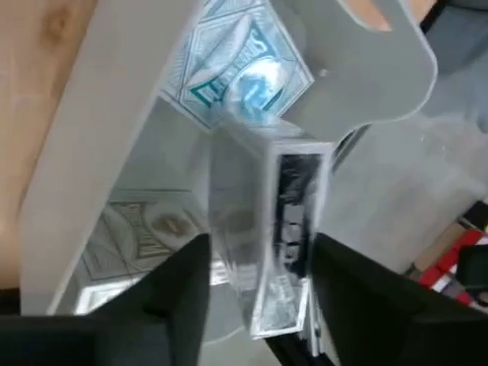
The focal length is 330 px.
Question: Do I correct left or right to get aligned with the tray at 104,133?
1: right
2: left
Answer: 2

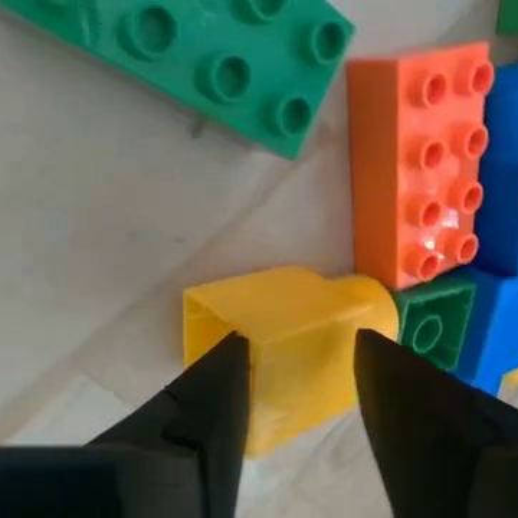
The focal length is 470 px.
Question: Do I correct left or right to get aligned with the orange brick at 423,158?
1: right
2: left
Answer: 1

